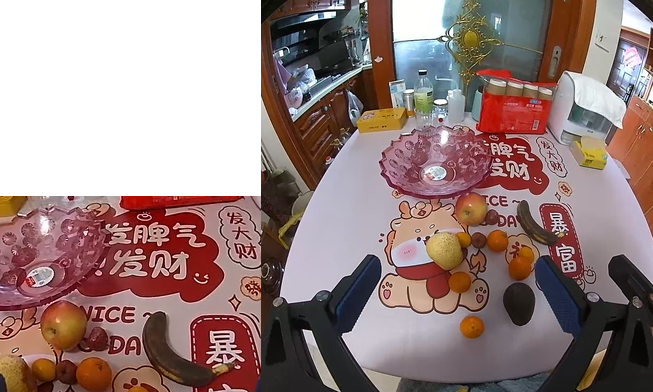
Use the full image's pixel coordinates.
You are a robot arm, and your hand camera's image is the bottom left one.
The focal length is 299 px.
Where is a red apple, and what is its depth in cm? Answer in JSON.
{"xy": [63, 326], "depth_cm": 39.1}
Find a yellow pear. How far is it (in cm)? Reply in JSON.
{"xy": [19, 382], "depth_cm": 32.4}
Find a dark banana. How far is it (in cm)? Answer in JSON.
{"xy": [159, 351], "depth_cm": 38.1}
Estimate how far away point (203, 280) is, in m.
0.508
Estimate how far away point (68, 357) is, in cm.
41.6
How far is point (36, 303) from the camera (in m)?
0.403
